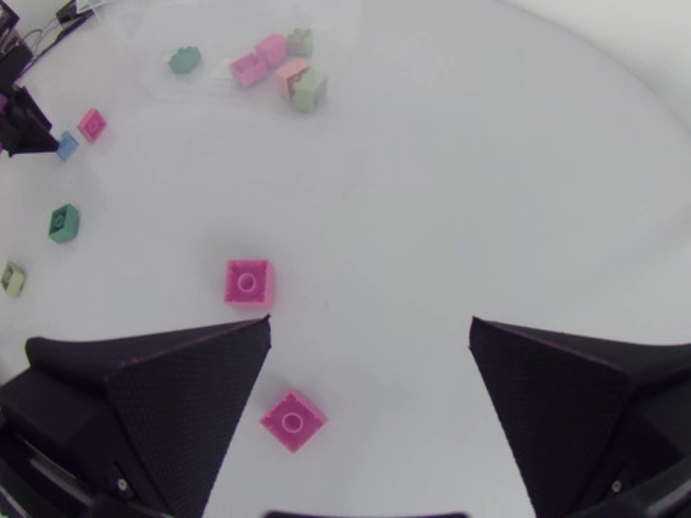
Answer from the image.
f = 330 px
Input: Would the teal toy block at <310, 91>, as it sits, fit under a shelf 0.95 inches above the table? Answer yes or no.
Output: no
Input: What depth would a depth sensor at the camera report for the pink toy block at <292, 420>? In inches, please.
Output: ~7.2 inches
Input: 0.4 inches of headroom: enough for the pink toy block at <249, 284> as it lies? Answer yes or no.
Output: no
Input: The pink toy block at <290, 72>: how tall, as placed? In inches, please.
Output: ~1.3 inches
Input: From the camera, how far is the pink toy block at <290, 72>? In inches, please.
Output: ~11.1 inches
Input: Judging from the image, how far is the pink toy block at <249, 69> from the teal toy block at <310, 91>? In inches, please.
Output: ~4.2 inches
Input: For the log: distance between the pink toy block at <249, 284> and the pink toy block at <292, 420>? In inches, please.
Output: ~3.9 inches
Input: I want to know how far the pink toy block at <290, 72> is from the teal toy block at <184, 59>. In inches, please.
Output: ~8.1 inches
